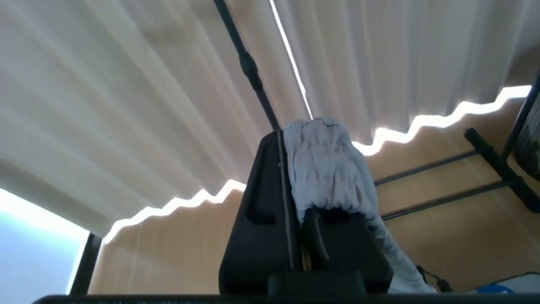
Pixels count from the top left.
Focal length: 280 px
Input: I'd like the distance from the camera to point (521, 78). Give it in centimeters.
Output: 120.4 cm
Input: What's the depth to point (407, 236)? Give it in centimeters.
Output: 108.8 cm
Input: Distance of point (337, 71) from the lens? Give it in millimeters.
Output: 1060 mm
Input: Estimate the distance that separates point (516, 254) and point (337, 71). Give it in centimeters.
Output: 87.9 cm
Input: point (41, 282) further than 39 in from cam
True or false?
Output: true
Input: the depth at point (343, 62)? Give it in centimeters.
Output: 102.3 cm
